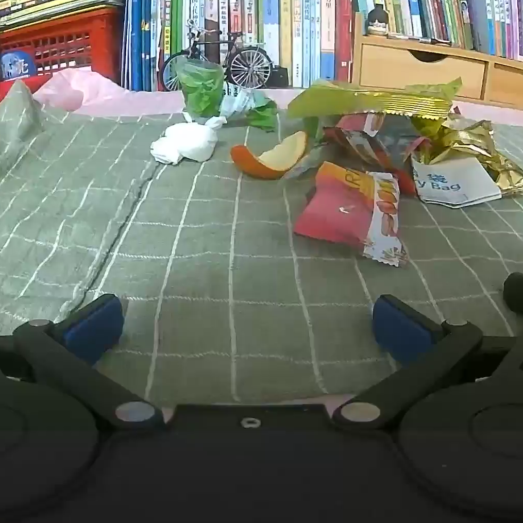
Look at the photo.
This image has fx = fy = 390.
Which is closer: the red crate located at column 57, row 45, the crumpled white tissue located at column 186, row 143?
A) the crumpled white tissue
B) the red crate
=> A
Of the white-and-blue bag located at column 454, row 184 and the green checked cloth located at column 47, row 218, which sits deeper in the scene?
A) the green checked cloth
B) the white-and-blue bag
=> B
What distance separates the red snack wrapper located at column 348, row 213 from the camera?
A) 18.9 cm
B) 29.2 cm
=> A
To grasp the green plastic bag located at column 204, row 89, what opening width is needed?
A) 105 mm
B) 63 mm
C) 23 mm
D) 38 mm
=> D
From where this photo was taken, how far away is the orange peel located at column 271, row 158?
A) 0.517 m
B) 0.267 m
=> B
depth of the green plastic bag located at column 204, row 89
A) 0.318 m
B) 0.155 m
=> A
